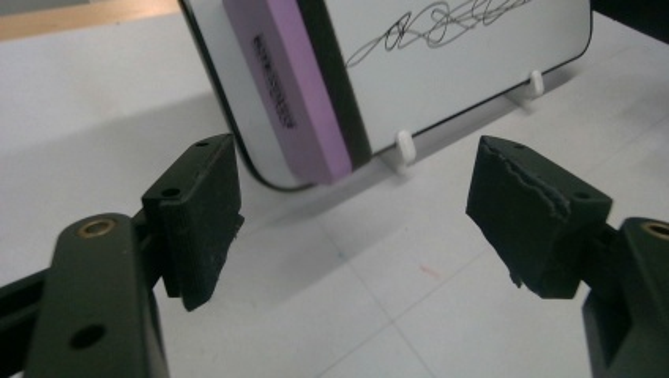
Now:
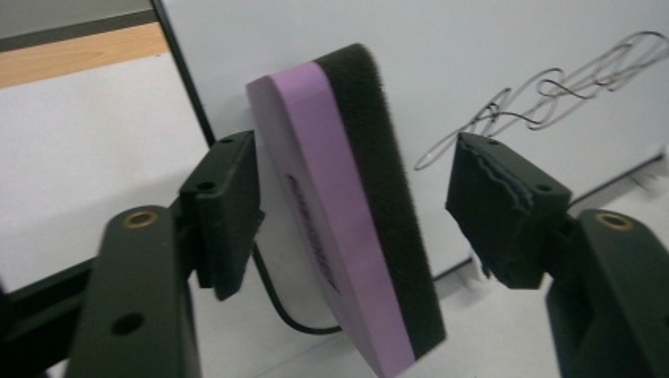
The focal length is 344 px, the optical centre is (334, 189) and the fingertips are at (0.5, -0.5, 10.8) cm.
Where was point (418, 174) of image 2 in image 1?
[352, 70]
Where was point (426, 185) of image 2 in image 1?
[361, 82]
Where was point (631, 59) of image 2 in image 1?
[497, 3]
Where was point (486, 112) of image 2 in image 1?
[395, 29]
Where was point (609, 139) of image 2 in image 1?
[489, 62]
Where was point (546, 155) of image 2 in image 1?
[442, 70]
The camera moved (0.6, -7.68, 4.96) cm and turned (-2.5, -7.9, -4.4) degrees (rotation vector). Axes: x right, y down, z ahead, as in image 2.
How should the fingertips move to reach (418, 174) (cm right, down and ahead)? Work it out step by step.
Match in image 1: (352, 70)
Lens distortion: small
Without the rotation = (352, 70) rotated by (2.5, 7.9, 4.4) degrees = (411, 54)
Disparity in y = 54 - 174 = -120 px
Pixels from centre = 54 - 189 = -135 px
Depth = (focal length * move down - pixels from centre * move ahead) / disparity = (344 * (-7.68) - (-135) * 4.96) / (-120) = (-2641.92 - (-669.6)) / (-120) = -1972.32 / (-120) = 16.4 cm
Right of the camera = (x - centre x) * depth / focal length = (418 - 334) * 16.4 / 344 = 4.0 cm
Down from the camera = (y - centre y) * depth / focal length = (174 - 189) * 16.4 / 344 = -0.7 cm
From the fingertips = (right, down, depth) - fingertips = (4.0, -0.7, 16.4) - (0.5, -0.5, 10.8) = (3.5, -0.2, 5.6) cm
Is that point where the fingertips would close? no
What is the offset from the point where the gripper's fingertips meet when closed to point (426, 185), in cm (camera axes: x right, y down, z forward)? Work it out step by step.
Match in image 1: (361, 82)
Lens distortion: small
Without the rotation = (361, 82) rotated by (2.5, 7.9, 4.4) degrees = (419, 67)
Disparity in y = 67 - 185 = -118 px
Pixels from centre = 67 - 189 = -122 px
Depth = (focal length * move down - pixels from centre * move ahead) / disparity = (344 * (-7.68) - (-122) * 4.96) / (-118) = (-2641.92 - (-605.12)) / (-118) = -2036.8 / (-118) = 17.3 cm
Right of the camera = (x - centre x) * depth / focal length = (426 - 334) * 17.3 / 344 = 4.6 cm
Down from the camera = (y - centre y) * depth / focal length = (185 - 189) * 17.3 / 344 = -0.2 cm
From the fingertips = (right, down, depth) - fingertips = (4.6, -0.2, 17.3) - (0.5, -0.5, 10.8) = (4.1, 0.3, 6.5) cm
Is that point where the fingertips would close? no
